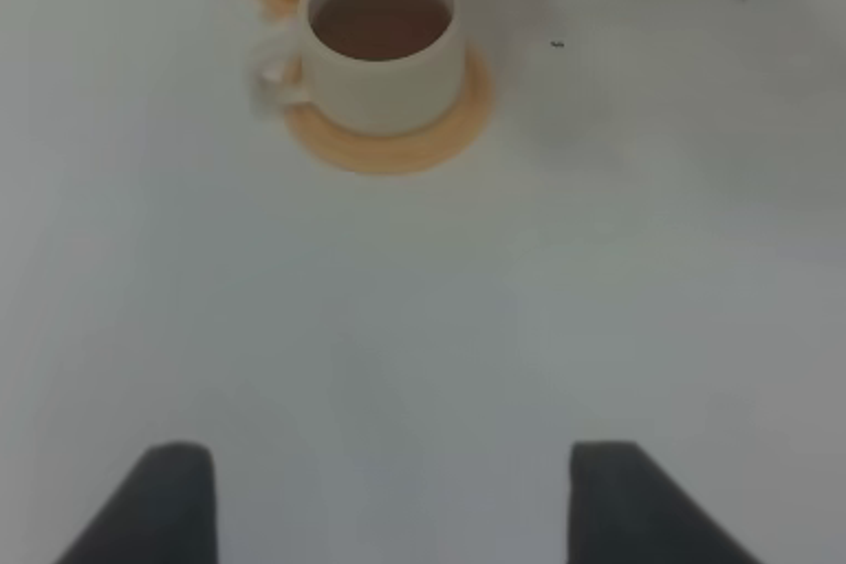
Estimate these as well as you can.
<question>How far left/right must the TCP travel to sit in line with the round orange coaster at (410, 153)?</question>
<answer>That's 0.4 in right.</answer>
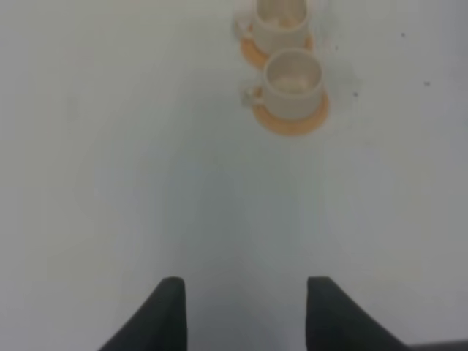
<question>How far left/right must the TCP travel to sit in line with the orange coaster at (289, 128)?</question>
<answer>That's 1.5 in right.</answer>
